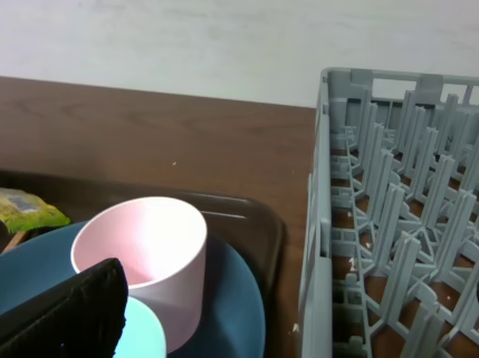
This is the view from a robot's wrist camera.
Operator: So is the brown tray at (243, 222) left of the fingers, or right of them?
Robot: left
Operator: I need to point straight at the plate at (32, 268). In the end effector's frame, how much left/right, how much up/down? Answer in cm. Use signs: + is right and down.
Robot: [-18.3, 10.5]
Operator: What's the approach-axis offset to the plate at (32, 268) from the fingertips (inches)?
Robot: 4.8
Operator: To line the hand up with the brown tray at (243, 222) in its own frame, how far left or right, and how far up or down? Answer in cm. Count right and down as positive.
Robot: [-5.1, 13.8]
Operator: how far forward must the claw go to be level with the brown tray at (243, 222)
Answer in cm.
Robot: 22.6
